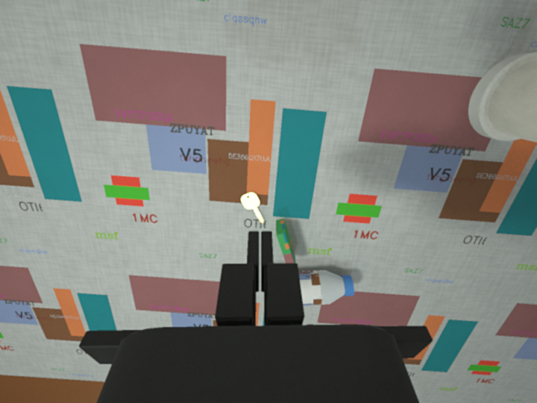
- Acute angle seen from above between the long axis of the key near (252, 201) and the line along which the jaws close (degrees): 64 degrees
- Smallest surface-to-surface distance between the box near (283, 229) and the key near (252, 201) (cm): 1.8 cm
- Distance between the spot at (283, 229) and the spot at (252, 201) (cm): 5.8 cm
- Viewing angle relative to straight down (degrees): 25 degrees
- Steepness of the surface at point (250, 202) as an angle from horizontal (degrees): 0 degrees
